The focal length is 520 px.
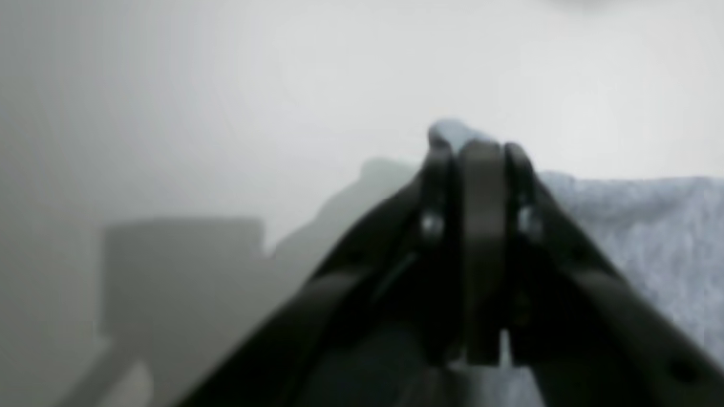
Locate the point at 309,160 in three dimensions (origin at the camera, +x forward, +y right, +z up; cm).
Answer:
(17.5, -1.6, 1.4)

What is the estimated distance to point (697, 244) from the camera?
152 millimetres

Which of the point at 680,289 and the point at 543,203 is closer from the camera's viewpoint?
the point at 543,203

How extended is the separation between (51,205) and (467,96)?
0.467 feet

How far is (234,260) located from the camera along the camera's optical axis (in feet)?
0.603

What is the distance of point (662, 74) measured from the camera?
148mm

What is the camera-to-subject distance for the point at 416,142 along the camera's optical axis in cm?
16.6

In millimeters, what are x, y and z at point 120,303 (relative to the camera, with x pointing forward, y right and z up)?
(193, -78, -33)

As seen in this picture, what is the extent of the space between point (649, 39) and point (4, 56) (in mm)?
212

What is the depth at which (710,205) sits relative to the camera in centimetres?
14.8

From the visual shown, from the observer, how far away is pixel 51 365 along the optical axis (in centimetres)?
20.1

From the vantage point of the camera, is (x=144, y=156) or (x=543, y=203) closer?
(x=543, y=203)

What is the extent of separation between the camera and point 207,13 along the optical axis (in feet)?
0.588

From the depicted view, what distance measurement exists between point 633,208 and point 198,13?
15.4cm

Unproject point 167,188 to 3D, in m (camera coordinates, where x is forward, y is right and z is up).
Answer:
(0.186, -0.061, 0.005)

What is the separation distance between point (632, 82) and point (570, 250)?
0.097m

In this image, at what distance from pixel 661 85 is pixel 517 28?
5.0 cm

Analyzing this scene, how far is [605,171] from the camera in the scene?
0.504ft

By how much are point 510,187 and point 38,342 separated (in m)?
0.177

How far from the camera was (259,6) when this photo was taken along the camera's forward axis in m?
0.175

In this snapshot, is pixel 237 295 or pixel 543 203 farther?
pixel 237 295
